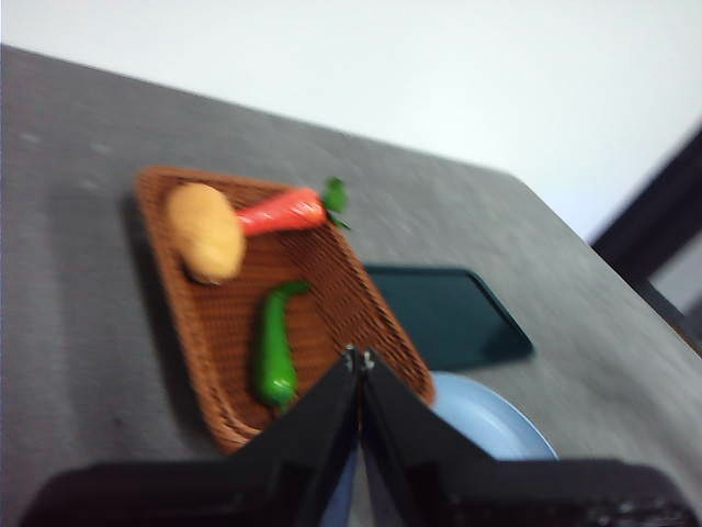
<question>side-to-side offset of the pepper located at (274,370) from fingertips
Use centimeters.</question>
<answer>Left by 6.2 cm</answer>
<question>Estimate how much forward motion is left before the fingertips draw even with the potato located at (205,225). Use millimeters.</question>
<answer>277 mm</answer>
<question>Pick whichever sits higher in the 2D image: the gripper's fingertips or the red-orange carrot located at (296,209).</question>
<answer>The red-orange carrot located at (296,209)</answer>
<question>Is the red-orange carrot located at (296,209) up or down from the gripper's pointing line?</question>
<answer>Down</answer>
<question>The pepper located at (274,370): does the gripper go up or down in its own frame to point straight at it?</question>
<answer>Down</answer>
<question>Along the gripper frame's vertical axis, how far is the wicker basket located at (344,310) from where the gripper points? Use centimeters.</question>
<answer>Down by 13.4 cm</answer>
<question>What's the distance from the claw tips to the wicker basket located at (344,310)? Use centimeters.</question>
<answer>33.9 cm</answer>
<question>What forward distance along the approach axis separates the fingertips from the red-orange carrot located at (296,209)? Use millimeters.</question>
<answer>372 mm</answer>
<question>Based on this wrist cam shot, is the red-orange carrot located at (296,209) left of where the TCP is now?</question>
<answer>Yes</answer>
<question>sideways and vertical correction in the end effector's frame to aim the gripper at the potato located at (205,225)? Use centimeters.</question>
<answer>Left by 12.5 cm, down by 4.1 cm</answer>
